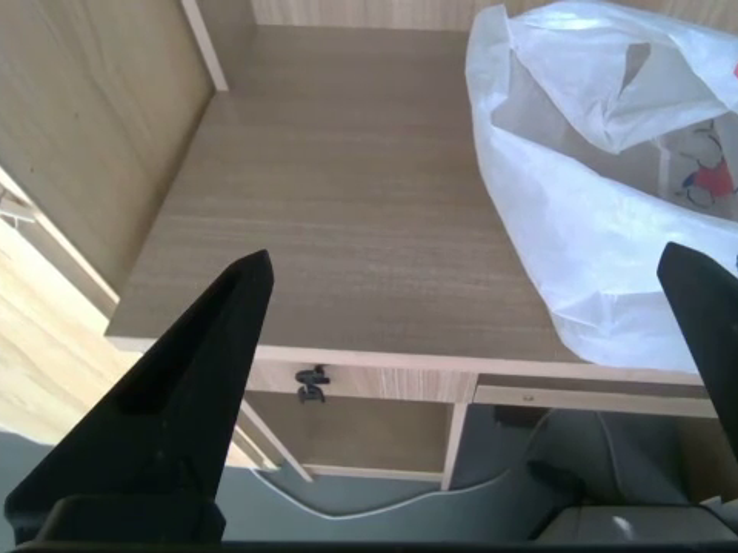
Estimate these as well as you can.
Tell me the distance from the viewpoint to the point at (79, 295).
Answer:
48 cm.
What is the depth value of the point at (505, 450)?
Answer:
104 cm.
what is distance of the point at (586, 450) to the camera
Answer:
103 cm.
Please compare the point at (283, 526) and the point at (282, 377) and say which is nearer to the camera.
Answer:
The point at (282, 377).
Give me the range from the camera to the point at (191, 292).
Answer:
47 cm.
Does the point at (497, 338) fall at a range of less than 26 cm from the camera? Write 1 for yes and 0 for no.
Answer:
0
